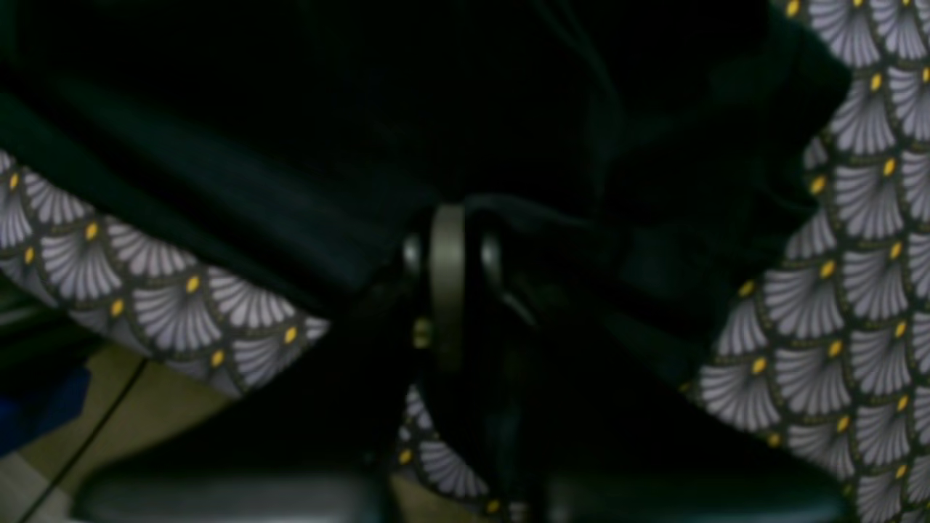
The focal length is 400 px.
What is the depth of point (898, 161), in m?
0.13
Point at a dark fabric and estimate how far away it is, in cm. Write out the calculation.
Pixel: (276, 126)
Endpoints: (67, 190), (806, 190)
Size in pixels = 806 - 67 = 739 px
True size ~ 24.1 cm
Distance = focal length * true size / size in pixels = 400 * 24.1 / 739 = 13.0 cm
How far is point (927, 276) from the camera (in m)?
0.13
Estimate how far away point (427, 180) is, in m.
0.13
